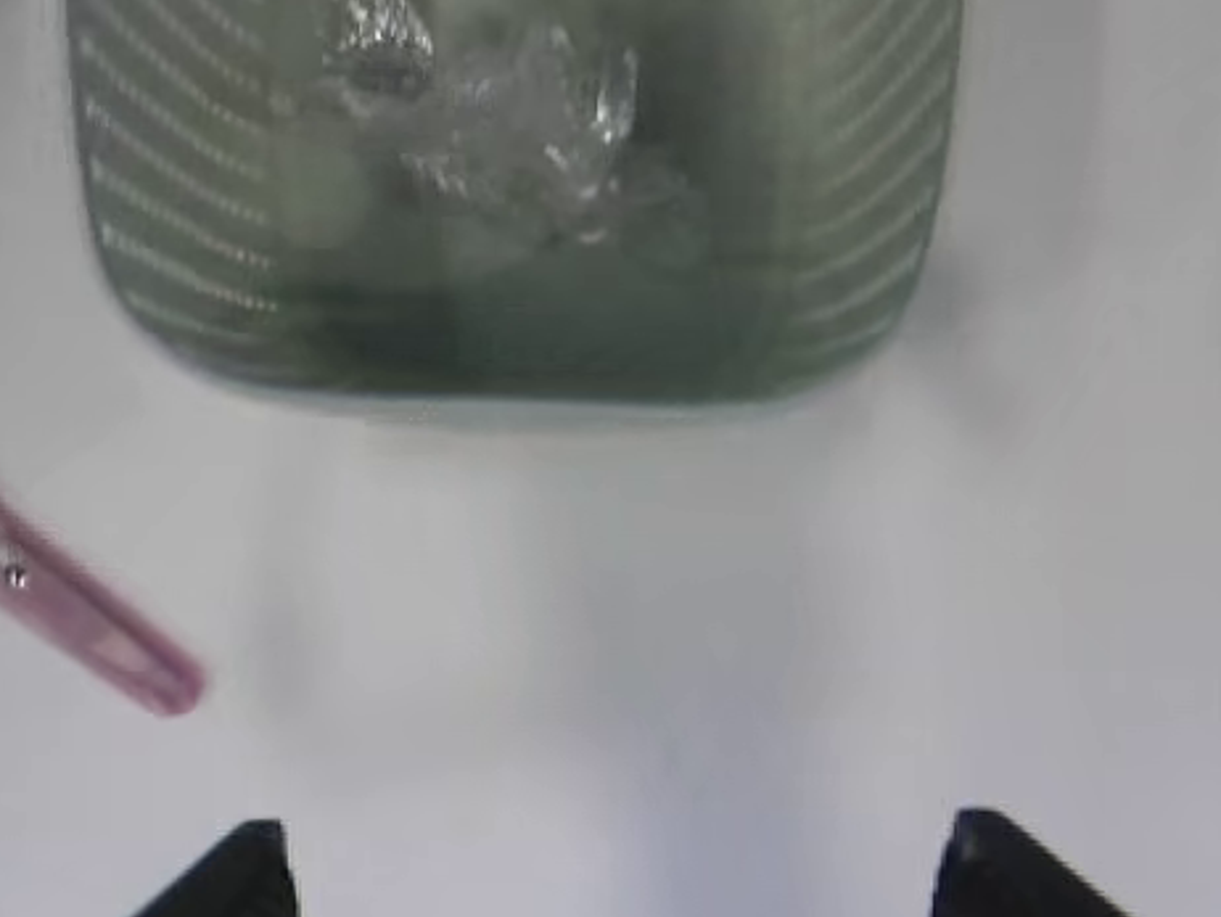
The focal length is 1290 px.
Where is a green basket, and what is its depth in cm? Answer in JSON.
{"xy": [831, 260], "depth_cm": 28.2}
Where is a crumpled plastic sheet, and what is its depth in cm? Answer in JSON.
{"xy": [471, 104], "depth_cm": 31.1}
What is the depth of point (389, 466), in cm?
31.1
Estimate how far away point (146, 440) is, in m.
0.311
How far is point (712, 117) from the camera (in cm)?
30.7
